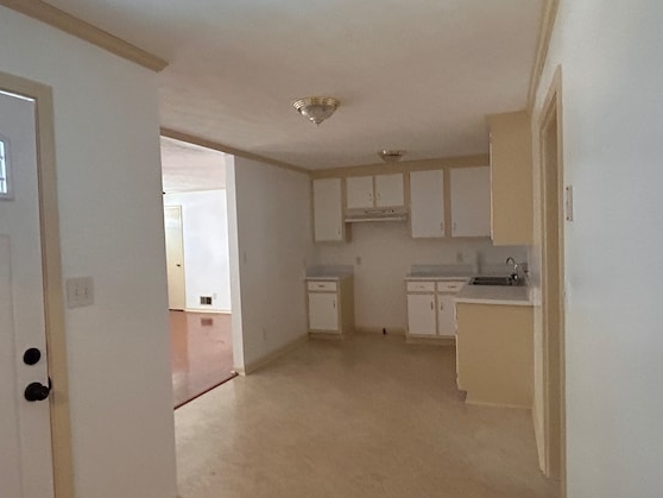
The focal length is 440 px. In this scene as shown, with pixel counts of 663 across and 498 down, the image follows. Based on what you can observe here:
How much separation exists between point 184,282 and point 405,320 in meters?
4.51

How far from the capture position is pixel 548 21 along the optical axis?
6.07ft

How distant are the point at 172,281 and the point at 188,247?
0.74 m

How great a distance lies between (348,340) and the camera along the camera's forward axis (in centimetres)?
586

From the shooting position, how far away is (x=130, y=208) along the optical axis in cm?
208

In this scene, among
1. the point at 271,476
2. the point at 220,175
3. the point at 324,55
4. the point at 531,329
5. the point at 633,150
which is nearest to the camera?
the point at 633,150

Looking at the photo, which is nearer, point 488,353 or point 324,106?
point 324,106

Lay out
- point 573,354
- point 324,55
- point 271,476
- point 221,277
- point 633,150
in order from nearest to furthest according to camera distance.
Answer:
1. point 633,150
2. point 573,354
3. point 324,55
4. point 271,476
5. point 221,277

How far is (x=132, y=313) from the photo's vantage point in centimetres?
208

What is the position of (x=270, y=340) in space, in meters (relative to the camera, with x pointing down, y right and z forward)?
(1.06, -0.71, 5.05)

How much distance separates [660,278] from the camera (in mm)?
737

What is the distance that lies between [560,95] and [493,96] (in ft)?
4.48

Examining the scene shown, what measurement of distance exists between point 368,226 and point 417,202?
0.88m

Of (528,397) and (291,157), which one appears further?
(291,157)

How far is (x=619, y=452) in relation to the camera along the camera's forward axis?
0.97 meters

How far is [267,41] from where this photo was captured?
6.59 ft

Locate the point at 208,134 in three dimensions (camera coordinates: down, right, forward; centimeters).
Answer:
(-99, -106, 377)

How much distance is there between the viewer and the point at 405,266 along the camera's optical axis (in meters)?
6.14

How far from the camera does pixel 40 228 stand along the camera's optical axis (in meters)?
1.66

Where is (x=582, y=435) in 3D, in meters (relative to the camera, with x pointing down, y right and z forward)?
(0.57, 0.77, 1.36)

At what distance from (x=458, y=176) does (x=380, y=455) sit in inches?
146

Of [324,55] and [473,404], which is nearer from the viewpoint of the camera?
[324,55]

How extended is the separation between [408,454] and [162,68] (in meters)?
2.70
